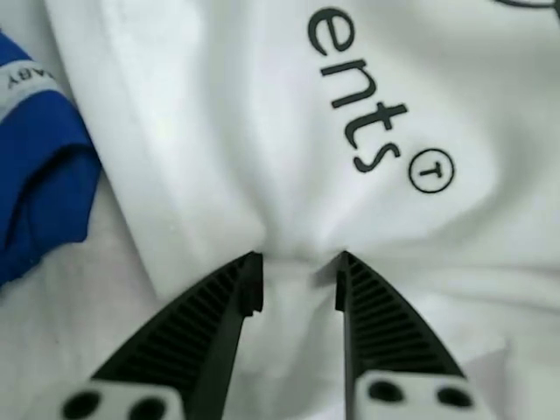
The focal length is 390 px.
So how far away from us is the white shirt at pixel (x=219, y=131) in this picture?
13.9 cm
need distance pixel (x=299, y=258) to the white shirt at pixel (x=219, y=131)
5.5 cm
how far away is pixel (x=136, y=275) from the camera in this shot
13.8 cm
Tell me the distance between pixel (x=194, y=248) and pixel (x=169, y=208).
1.7 cm
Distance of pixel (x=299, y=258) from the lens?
15.0 cm
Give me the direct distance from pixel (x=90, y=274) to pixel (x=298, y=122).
9.0 cm
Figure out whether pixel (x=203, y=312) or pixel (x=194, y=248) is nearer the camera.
pixel (x=203, y=312)
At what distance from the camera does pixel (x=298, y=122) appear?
14.2 cm
